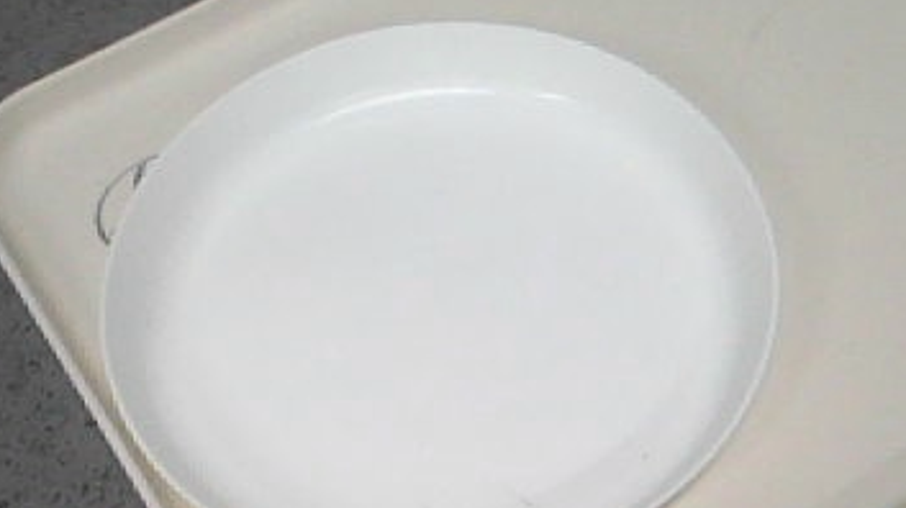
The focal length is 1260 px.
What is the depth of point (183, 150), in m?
0.372
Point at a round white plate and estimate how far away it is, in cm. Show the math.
Position in the image: (442, 288)
Edges: (106, 301), (773, 301)
Size in the image = 773 - 106 = 667 px
Physical size ≈ 18.1 cm
Depth = focal length · physical size / size in the image = 1260 · 18.1 / 667 = 34.2 cm
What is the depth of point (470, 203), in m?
0.375
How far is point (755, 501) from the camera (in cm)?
32.4
